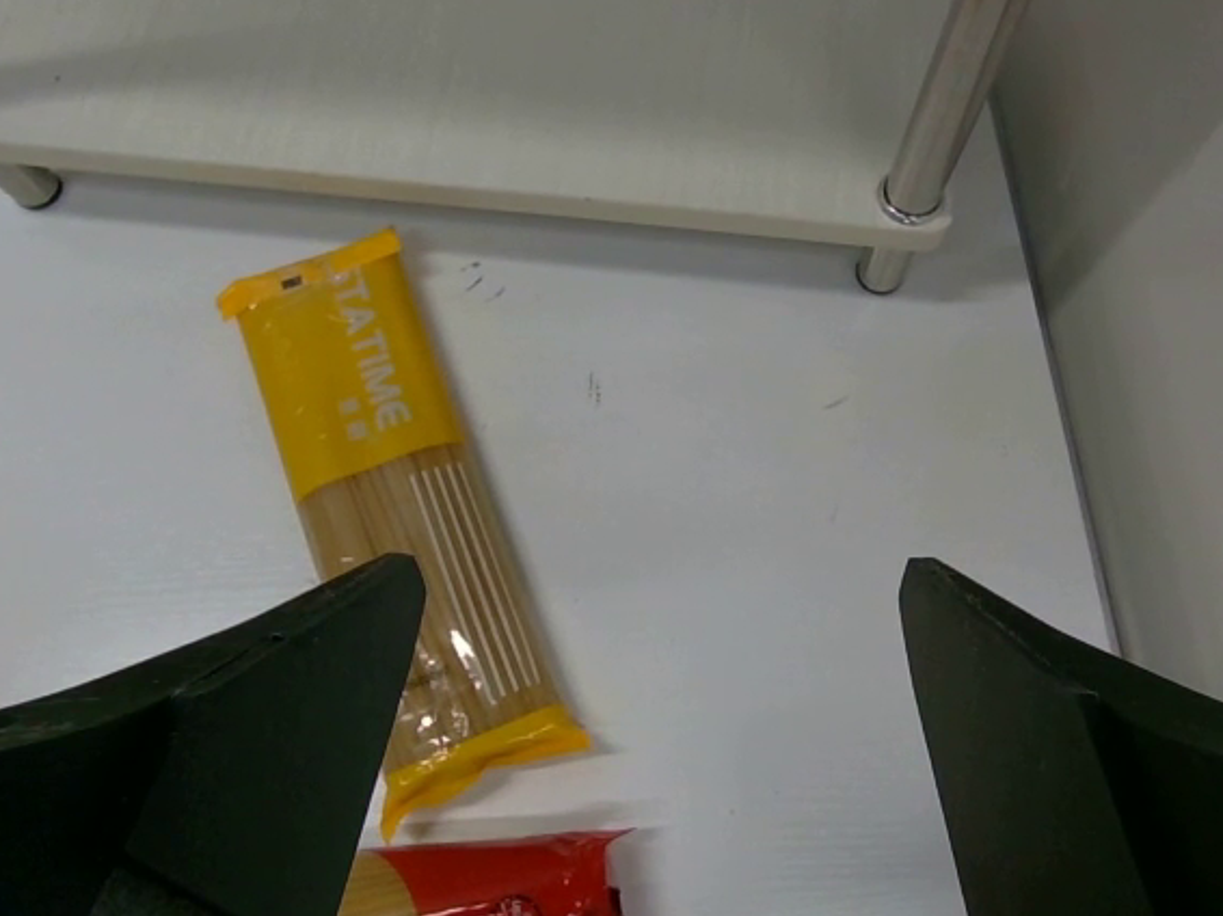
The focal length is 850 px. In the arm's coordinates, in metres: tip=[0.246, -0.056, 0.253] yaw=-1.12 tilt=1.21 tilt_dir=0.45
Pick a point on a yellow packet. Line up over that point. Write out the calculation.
Yellow packet: at (392, 515)
Spot straight below the gripper: (682, 689)
Gap right in the image ≈ -0.130 m
Gap up in the image ≈ 0.073 m
Image right, in the arm's axes = (cos(yaw), sin(yaw)) = (cos(-1.12), sin(-1.12)) = (0.436, -0.900)
Image up, in the arm's axes = (-sin(yaw), cos(yaw)) = (0.900, 0.436)
Move = gap right * image right + gap up * image up = -0.130 * (0.436, -0.900) + 0.073 * (0.900, 0.436) = (0.009, 0.149) m
Goal = tip + move = (0.246, -0.056) + (0.009, 0.149) = (0.255, 0.093) m
Length of the move = sqrt(0.009^2 + 0.149^2) = 0.149 m
Already lined up (within 0.02 m)? 0.149 >= 0.02, so no
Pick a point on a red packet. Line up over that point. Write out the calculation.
Red packet: at (489, 914)
Spot straight below the gripper: (682, 689)
Gap right in the image ≈ -0.072 m
Gap up in the image ≈ -0.087 m
Image right, in the arm's axes = (cos(yaw), sin(yaw)) = (cos(-1.12), sin(-1.12)) = (0.436, -0.900)
Image up, in the arm's axes = (-sin(yaw), cos(yaw)) = (0.900, 0.436)
Move = gap right * image right + gap up * image up = -0.072 * (0.436, -0.900) + (-0.087) * (0.900, 0.436) = (-0.110, 0.027) m
Goal = tip + move = (0.246, -0.056) + (-0.110, 0.027) = (0.136, -0.029) m
Length of the move = sqrt((-0.110)^2 + 0.027^2) = 0.113 m
Already lined up (within 0.02 m)? 0.113 >= 0.02, so no
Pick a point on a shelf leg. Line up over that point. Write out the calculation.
Shelf leg: at (964, 61)
Spot straight below the gripper: (682, 689)
Gap right in the image ≈ 0.101 m
Gap up in the image ≈ 0.202 m
Image right, in the arm's axes = (cos(yaw), sin(yaw)) = (cos(-1.12), sin(-1.12)) = (0.436, -0.900)
Image up, in the arm's axes = (-sin(yaw), cos(yaw)) = (0.900, 0.436)
Move = gap right * image right + gap up * image up = 0.101 * (0.436, -0.900) + 0.202 * (0.900, 0.436) = (0.226, -0.003) m
Goal = tip + move = (0.246, -0.056) + (0.226, -0.003) = (0.472, -0.059) m
Length of the move = sqrt(0.226^2 + (-0.003)^2) = 0.226 m
Already lined up (within 0.02 m)? 0.226 >= 0.02, so no
